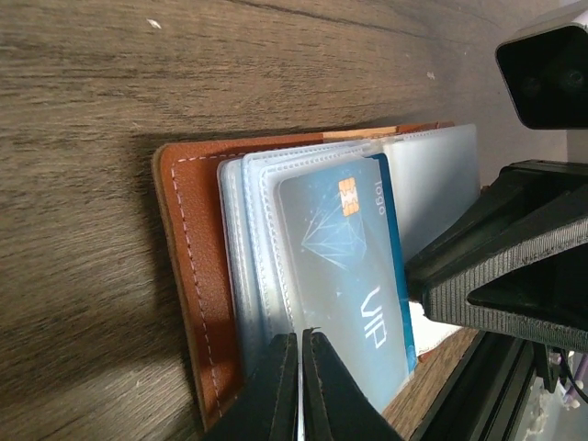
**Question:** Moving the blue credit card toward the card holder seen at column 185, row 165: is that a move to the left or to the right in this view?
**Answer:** left

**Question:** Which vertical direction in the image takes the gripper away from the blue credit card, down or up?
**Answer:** down

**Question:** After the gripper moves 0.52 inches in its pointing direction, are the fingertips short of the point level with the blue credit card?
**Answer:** yep

